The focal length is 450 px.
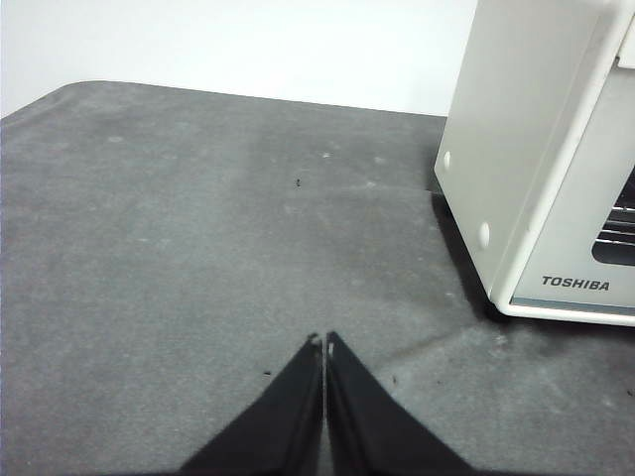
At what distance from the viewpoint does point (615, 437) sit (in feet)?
0.799

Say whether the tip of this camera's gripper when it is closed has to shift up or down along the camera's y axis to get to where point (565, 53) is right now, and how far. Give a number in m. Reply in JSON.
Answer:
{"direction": "up", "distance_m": 0.121}

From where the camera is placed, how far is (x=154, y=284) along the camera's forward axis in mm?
311

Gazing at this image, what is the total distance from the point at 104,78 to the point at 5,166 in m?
0.295

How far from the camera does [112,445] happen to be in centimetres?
21.3

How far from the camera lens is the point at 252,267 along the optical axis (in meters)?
0.337

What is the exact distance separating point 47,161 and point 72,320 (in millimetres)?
243

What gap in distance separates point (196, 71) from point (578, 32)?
56.9 cm

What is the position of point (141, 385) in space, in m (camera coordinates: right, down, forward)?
(-0.098, 0.079, 0.243)

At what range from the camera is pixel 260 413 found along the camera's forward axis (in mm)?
81

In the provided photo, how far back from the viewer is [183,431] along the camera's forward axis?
0.223m

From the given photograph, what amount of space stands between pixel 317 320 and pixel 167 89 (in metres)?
0.521

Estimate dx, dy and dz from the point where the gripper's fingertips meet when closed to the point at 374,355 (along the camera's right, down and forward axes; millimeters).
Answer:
(29, 42, 153)

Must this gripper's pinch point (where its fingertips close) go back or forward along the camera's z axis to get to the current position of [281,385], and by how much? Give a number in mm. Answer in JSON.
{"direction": "back", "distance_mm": 33}

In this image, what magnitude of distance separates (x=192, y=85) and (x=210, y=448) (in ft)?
2.248

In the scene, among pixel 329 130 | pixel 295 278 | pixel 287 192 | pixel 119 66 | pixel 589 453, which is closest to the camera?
pixel 589 453

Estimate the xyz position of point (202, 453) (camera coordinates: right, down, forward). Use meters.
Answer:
(-0.019, 0.033, 0.070)

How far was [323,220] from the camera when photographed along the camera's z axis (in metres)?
0.405

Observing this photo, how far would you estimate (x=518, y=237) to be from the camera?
0.842 ft

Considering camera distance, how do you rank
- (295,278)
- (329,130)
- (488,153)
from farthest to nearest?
(329,130) → (295,278) → (488,153)

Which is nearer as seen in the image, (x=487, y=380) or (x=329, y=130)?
(x=487, y=380)

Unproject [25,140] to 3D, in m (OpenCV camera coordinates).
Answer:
(-0.318, -0.104, 0.480)

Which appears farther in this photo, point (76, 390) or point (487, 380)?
point (487, 380)

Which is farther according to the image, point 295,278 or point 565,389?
point 295,278

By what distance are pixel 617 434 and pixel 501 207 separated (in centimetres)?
14.0

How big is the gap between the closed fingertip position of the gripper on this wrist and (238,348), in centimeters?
16.1

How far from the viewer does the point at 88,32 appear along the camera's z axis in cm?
63.3
